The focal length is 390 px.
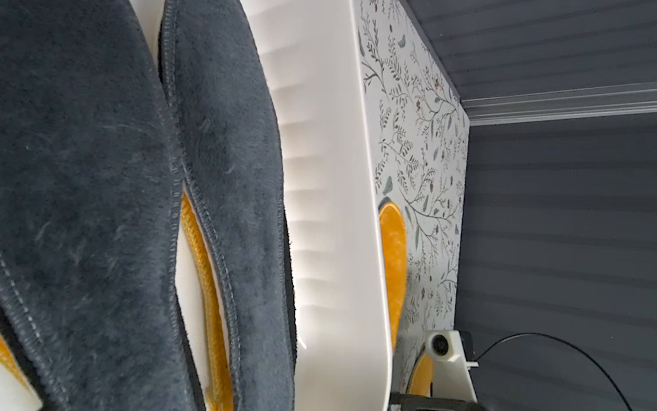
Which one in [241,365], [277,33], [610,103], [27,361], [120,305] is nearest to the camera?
[27,361]

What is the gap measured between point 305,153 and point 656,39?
1.964 ft

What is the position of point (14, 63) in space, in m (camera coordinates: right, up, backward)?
(-0.102, 0.043, -0.112)

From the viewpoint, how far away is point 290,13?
9.20 inches

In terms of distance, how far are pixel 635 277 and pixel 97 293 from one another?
811 mm

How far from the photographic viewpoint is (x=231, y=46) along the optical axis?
8.04 inches

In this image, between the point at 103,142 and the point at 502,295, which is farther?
the point at 502,295

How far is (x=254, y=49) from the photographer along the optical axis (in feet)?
0.734

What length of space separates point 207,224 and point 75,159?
7.2cm

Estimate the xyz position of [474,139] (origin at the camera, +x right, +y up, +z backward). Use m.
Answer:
(0.284, 0.126, -0.870)

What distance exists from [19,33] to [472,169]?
0.838 meters

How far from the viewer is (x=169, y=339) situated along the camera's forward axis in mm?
162

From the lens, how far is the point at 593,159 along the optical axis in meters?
0.776

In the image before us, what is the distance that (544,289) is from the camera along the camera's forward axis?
2.522 feet

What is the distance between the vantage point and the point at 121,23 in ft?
0.469

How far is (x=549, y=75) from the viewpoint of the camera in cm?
73.6

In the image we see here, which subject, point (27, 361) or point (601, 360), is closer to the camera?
point (27, 361)

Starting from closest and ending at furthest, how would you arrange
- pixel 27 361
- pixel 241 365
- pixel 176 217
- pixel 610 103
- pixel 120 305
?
pixel 27 361 → pixel 120 305 → pixel 176 217 → pixel 241 365 → pixel 610 103

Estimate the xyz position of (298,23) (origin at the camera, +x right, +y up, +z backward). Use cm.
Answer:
(-1.9, 10.1, -23.4)

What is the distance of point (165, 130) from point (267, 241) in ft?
0.298

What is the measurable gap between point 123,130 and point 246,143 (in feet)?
0.251

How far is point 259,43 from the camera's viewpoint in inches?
9.67

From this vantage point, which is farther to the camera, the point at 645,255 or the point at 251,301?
the point at 645,255
